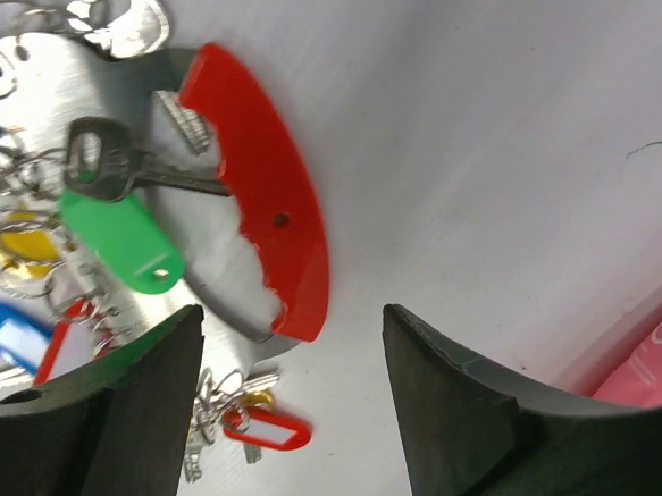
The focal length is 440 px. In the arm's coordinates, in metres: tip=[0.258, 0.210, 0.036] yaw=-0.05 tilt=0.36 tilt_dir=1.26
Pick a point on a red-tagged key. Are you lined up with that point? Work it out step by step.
Red-tagged key: at (274, 430)
Going straight down, the gripper lands at: (288, 279)
Error right in the picture ≈ -0.007 m
Error up in the picture ≈ -0.094 m
Picture right, in the arm's axes = (cos(yaw), sin(yaw)) = (cos(-0.05), sin(-0.05)) = (0.999, -0.050)
Picture up, in the arm's axes = (-sin(yaw), cos(yaw)) = (0.050, 0.999)
Move = error right × picture right + error up × picture up = -0.007 × (0.999, -0.050) + (-0.094) × (0.050, 0.999) = (-0.012, -0.094) m
New position = tip + move = (0.258, 0.210) + (-0.012, -0.094) = (0.246, 0.116) m
Distance to move = √((-0.012)² + (-0.094)²) = 0.095 m
Lined up (within 0.02 m)? 0.095 ≥ 0.02, so no
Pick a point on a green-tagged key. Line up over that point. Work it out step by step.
Green-tagged key: at (120, 232)
Going straight down, the gripper lands at: (288, 279)
Error right in the picture ≈ -0.054 m
Error up in the picture ≈ 0.026 m
Picture right, in the arm's axes = (cos(yaw), sin(yaw)) = (cos(-0.05), sin(-0.05)) = (0.999, -0.050)
Picture up, in the arm's axes = (-sin(yaw), cos(yaw)) = (0.050, 0.999)
Move = error right × picture right + error up × picture up = -0.054 × (0.999, -0.050) + 0.026 × (0.050, 0.999) = (-0.053, 0.029) m
New position = tip + move = (0.258, 0.210) + (-0.053, 0.029) = (0.205, 0.239) m
Distance to move = √((-0.053)² + 0.029²) = 0.060 m
Lined up to begin with (within 0.02 m)? 0.060 ≥ 0.02, so no
